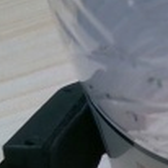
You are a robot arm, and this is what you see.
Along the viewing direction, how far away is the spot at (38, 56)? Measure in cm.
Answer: 24.1 cm.
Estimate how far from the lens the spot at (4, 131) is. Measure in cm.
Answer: 21.4 cm.
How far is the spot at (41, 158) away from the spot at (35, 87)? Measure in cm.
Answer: 15.5 cm.
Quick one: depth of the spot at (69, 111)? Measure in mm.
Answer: 85 mm.
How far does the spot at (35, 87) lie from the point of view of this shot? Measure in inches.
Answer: 8.9 in.
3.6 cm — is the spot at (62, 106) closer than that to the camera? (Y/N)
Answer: N.
